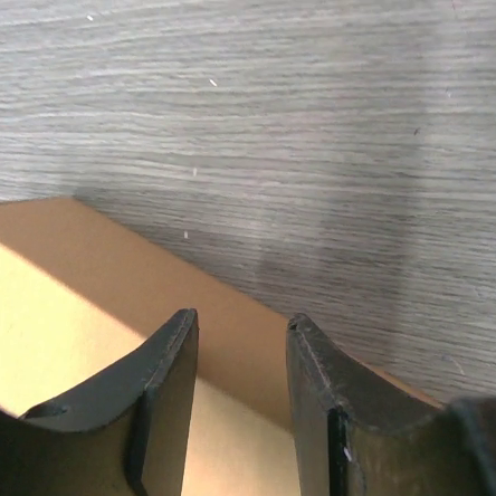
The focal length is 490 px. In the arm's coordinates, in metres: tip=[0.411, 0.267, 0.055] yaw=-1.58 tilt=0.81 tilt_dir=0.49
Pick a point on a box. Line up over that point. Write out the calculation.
Box: at (62, 287)
Where the gripper would land: (293, 291)
Gap right in the picture: about -0.066 m
Gap up in the picture: about 0.006 m
Picture right, in the arm's axes = (cos(yaw), sin(yaw)) = (cos(-1.58), sin(-1.58)) = (-0.009, -1.000)
Picture up, in the arm's axes = (-sin(yaw), cos(yaw)) = (1.000, -0.009)
Move = gap right * picture right + gap up * picture up = -0.066 * (-0.009, -1.000) + 0.006 * (1.000, -0.009) = (0.007, 0.066) m
Goal = tip + move = (0.411, 0.267) + (0.007, 0.066) = (0.418, 0.333) m
Length of the move = sqrt(0.007^2 + 0.066^2) = 0.066 m
Already lined up (within 0.02 m)? 0.066 >= 0.02, so no
